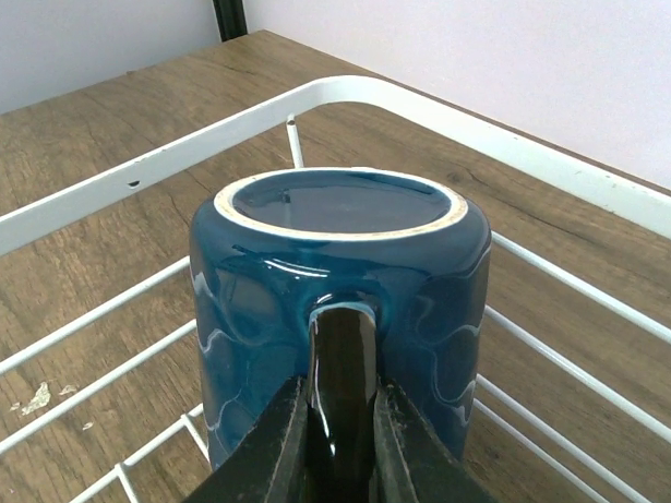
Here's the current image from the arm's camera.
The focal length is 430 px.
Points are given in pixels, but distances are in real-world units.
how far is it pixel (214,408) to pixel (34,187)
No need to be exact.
~0.31m
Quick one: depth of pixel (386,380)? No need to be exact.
~0.09m
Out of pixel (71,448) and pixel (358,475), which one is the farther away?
pixel (71,448)
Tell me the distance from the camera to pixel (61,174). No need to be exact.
~0.33m
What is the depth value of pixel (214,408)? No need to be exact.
~0.11m
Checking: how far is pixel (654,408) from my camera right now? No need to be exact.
~0.19m
